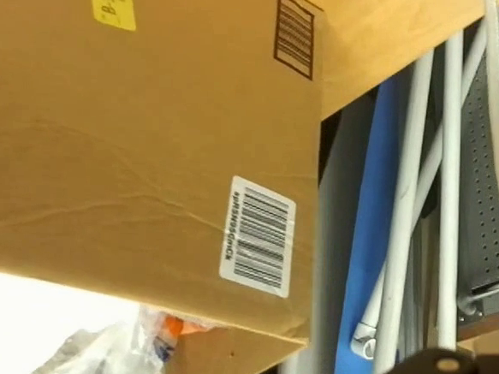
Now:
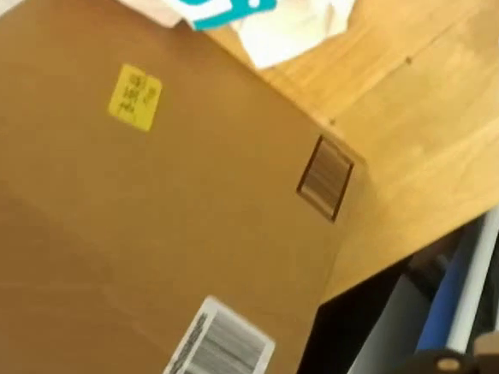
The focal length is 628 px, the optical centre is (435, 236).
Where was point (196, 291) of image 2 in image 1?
[223, 174]
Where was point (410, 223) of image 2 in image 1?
[372, 60]
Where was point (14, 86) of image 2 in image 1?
[10, 14]
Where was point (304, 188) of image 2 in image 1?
[279, 53]
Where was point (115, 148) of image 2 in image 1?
[116, 55]
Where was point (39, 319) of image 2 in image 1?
[122, 226]
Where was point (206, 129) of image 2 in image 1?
[181, 13]
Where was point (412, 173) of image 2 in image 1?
[367, 14]
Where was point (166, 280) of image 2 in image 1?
[198, 170]
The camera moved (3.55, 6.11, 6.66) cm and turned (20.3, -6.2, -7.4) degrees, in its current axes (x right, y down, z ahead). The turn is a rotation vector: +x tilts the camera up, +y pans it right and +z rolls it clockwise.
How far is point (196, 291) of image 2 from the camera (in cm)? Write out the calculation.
Same point in image 1: (223, 174)
Lens distortion: small
Without the rotation = (223, 174) rotated by (-20.3, 6.2, 7.4) degrees = (288, 376)
Parallax in x = 288 - 196 = 92 px
Pixels from centre = 288 - 435 = -147 px
Depth = (focal length · move right - pixels from centre · move ahead) / parallax = (628 · 3.55 - (-147) · 6.66) / 92 = (2229.4 - (-979.02)) / 92 = 3208.42 / 92 = 34.9 cm
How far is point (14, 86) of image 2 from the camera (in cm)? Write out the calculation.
Same point in image 1: (10, 14)
Lens distortion: small
Without the rotation = (10, 14) rotated by (-20.3, 6.2, 7.4) degrees = (141, 209)
Parallax in x = 141 - 14 = 127 px
Pixels from centre = 141 - 435 = -294 px
Depth = (focal length · move right - pixels from centre · move ahead) / parallax = (628 · 3.55 - (-294) · 6.66) / 127 = (2229.4 - (-1958.04)) / 127 = 4187.44 / 127 = 33.0 cm
